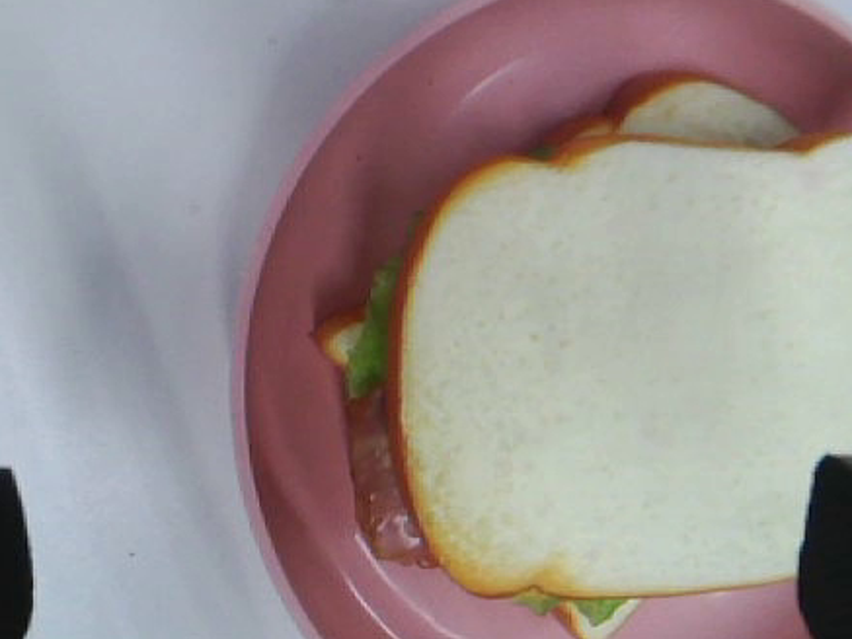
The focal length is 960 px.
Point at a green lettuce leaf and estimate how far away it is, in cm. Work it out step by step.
Position in the image: (369, 357)
Edges: (360, 396), (391, 259)
Apparent size = √((391 - 360)² + (396 - 259)²) = 140 px
Actual size ≈ 3.4 cm
Depth = focal length · actual size / apparent size = 960 · 3.4 / 140 = 23.3 cm
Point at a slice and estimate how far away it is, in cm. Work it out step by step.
Position in the image: (642, 328)
Edges: (658, 142), (691, 591)
Apparent size = √((691 - 658)² + (591 - 142)²) = 450 px
Actual size ≈ 10.2 cm
Depth = focal length · actual size / apparent size = 960 · 10.2 / 450 = 21.8 cm
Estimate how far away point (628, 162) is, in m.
0.211
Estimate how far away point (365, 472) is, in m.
0.241
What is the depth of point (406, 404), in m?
0.205
